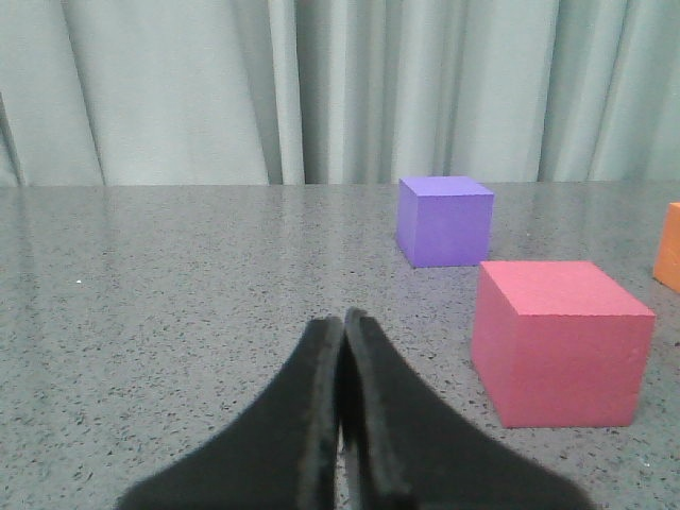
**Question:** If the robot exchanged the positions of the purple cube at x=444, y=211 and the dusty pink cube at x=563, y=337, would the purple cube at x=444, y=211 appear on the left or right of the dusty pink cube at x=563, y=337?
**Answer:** right

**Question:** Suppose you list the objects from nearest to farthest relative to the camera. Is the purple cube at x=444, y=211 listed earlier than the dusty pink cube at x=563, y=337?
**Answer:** no

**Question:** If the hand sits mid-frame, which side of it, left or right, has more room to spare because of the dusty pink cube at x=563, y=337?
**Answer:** left

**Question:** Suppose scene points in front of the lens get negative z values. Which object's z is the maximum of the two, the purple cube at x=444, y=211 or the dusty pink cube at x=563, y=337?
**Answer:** the dusty pink cube

